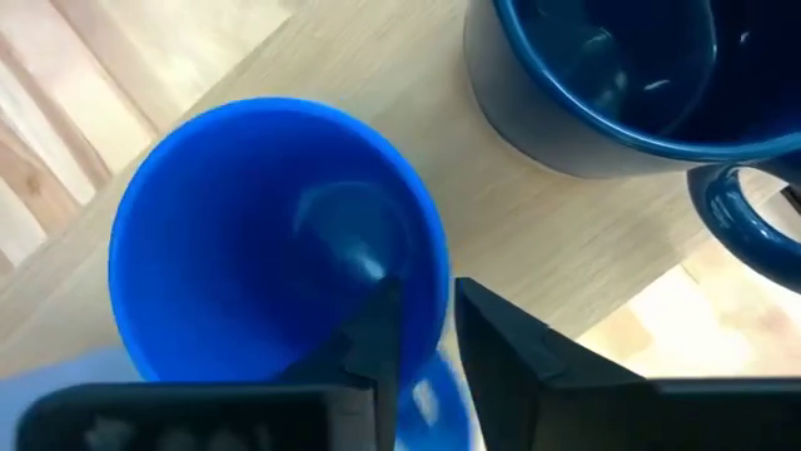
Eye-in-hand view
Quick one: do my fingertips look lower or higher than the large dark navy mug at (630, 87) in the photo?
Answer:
lower
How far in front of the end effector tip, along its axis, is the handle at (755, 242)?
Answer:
about 1.1 in
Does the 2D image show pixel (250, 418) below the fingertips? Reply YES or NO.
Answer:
YES
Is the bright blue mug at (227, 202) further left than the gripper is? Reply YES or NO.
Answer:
YES
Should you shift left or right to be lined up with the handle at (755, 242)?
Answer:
right
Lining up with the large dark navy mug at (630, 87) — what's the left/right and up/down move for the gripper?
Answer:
3.7 in right, 2.0 in up
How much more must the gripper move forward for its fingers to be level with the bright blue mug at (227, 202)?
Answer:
about 1.4 in
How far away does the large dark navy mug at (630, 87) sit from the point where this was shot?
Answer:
about 7.2 in
